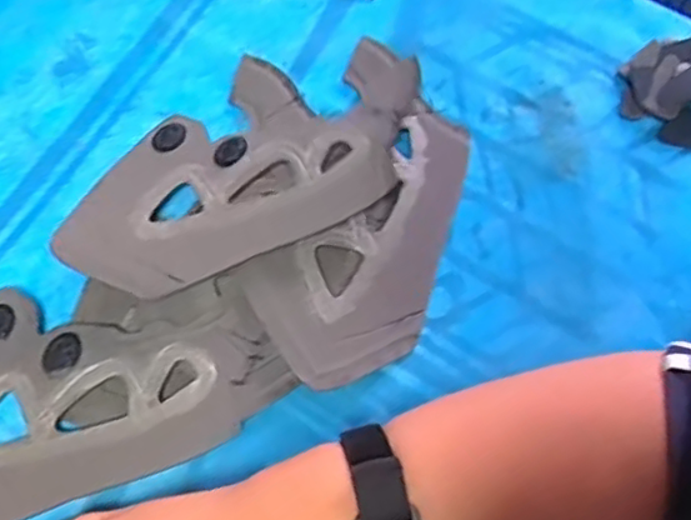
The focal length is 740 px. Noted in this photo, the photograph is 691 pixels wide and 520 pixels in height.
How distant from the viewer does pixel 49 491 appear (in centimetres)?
36.7

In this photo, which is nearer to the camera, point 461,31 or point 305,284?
point 305,284

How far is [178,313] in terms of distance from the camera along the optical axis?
0.398 meters

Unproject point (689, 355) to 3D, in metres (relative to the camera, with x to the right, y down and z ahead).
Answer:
(0.152, 0.042, 0.313)

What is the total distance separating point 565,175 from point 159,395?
0.263m

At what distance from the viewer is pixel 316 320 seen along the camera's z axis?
390 millimetres

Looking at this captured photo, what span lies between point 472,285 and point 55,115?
27.7 centimetres

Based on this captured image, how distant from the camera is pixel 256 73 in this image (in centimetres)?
47.8

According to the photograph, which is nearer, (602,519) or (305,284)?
(602,519)

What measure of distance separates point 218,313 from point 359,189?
0.330 feet

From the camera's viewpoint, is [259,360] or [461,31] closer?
[259,360]

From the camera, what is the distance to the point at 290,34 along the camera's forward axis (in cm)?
49.1

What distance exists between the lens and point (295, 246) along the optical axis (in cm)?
40.2

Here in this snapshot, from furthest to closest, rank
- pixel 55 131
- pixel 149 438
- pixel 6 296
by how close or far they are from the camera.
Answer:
pixel 55 131, pixel 6 296, pixel 149 438

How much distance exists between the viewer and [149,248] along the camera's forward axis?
40.2 centimetres

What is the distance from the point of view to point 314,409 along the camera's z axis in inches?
15.22

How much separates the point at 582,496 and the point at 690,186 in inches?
8.85

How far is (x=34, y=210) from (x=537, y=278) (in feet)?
0.968

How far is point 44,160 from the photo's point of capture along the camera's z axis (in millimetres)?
461

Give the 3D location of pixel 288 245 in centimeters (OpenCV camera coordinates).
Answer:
(-3.0, -0.7, 40.1)

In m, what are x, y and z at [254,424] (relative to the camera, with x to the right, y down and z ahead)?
(-0.047, 0.087, 0.387)

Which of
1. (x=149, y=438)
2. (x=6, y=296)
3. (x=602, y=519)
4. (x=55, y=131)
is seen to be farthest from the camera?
(x=55, y=131)

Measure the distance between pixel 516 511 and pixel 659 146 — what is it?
0.842 ft
